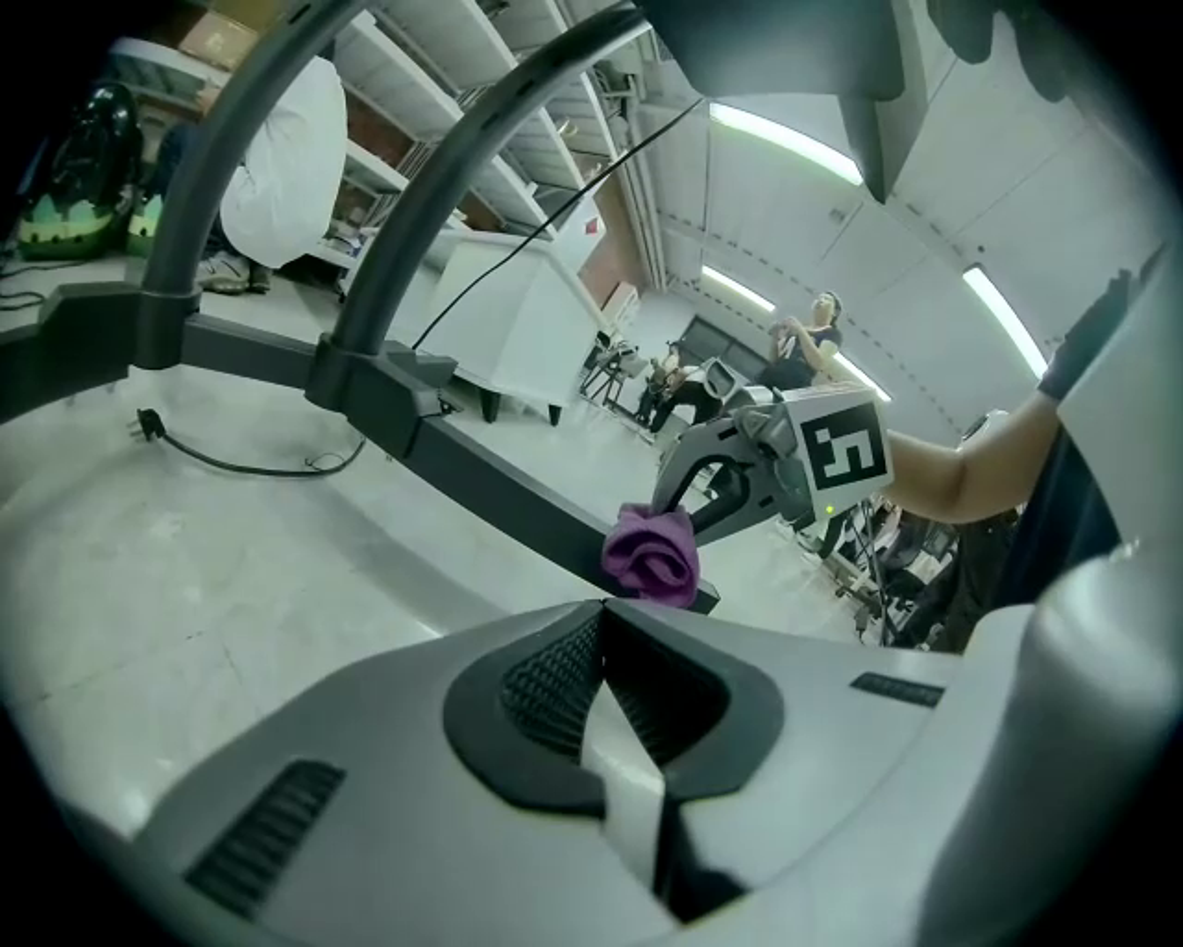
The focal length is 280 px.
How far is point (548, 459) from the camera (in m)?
0.68
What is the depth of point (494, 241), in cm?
55.5
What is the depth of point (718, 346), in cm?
489.9
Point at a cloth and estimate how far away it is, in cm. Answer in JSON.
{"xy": [655, 557], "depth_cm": 19.8}
